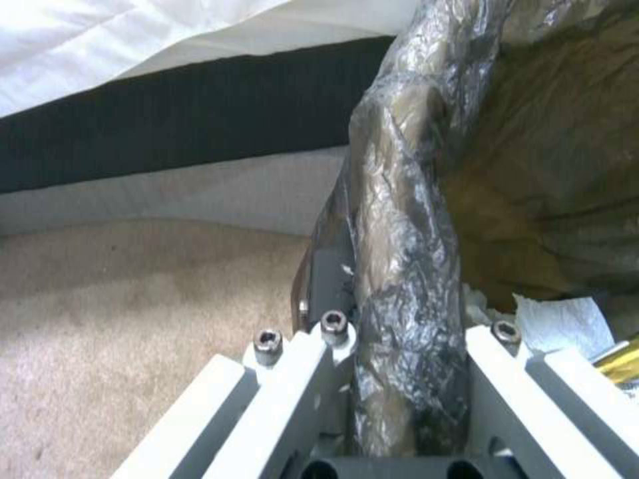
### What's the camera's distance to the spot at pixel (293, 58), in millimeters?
396 mm

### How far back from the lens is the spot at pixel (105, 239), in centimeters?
66.7 cm

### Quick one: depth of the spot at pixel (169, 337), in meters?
0.547 m

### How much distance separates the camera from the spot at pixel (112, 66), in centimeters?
33.5 cm

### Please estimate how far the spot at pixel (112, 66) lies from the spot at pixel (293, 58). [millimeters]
196 mm

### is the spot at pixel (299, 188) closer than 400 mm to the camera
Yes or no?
No

